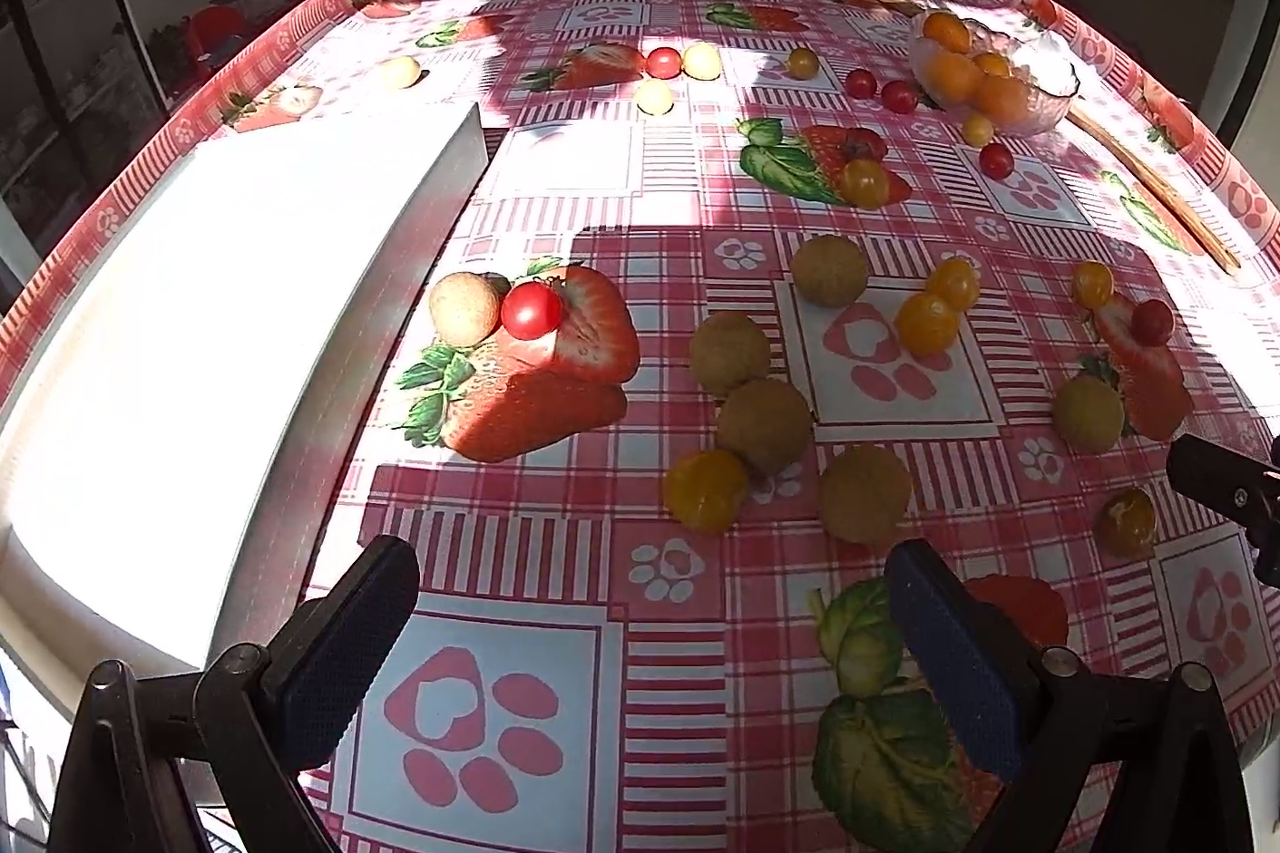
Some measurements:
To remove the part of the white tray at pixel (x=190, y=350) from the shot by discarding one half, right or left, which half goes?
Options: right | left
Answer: left
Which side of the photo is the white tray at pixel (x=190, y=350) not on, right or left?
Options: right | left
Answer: right
